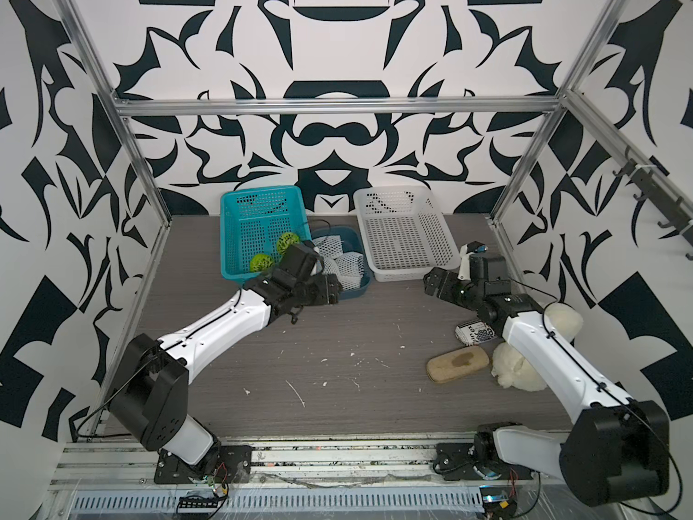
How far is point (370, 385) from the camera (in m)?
0.870
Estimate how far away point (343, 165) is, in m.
1.120
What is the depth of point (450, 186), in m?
1.186
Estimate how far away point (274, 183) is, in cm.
115.9
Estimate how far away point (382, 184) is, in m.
1.178
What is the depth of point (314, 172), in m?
1.143
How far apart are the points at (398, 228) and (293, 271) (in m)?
0.639
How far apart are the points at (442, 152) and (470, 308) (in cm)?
56.8
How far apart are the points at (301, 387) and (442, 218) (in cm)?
65.5
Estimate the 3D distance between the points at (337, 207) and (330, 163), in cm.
19.0
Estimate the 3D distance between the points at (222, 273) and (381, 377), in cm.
49.7
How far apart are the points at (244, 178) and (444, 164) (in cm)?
64.9
